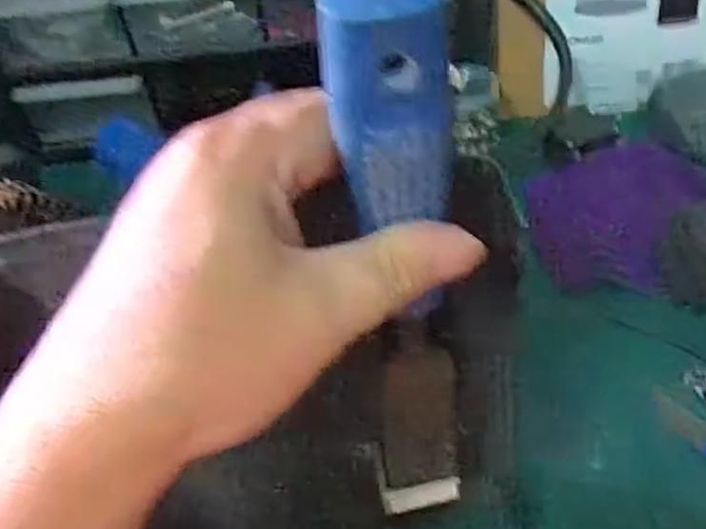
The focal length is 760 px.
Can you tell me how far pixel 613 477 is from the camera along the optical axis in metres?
0.404

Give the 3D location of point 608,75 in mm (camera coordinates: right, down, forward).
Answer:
(231, -171, 666)

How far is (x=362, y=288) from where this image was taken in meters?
0.199

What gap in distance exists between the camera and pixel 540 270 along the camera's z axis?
513mm

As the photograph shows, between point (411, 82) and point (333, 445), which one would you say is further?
point (333, 445)

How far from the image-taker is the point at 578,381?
45.2cm

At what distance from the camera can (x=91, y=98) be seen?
72.7cm

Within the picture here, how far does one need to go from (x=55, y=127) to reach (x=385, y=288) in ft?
1.998

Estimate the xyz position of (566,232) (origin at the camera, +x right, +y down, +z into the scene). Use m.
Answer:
(0.156, -0.023, 0.537)

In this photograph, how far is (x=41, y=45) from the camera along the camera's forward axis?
70.8cm

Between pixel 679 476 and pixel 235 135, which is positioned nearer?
pixel 235 135

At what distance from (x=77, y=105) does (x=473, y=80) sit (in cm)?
35.8

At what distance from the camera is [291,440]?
1.248 feet

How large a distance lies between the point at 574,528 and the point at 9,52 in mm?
614

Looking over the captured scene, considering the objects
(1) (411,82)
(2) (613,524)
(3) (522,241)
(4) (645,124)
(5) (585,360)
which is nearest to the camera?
(1) (411,82)

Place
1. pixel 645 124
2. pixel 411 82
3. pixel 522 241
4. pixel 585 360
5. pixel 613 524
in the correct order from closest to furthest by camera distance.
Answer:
1. pixel 411 82
2. pixel 613 524
3. pixel 585 360
4. pixel 522 241
5. pixel 645 124

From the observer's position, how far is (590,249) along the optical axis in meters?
0.527

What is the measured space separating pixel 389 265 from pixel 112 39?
0.577 meters

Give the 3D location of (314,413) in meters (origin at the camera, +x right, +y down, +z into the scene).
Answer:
(-0.018, 0.076, 0.387)

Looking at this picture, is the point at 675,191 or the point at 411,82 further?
the point at 675,191

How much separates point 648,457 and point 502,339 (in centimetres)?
11.3

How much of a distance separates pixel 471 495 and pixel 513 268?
0.175m

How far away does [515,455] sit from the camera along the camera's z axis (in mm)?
411
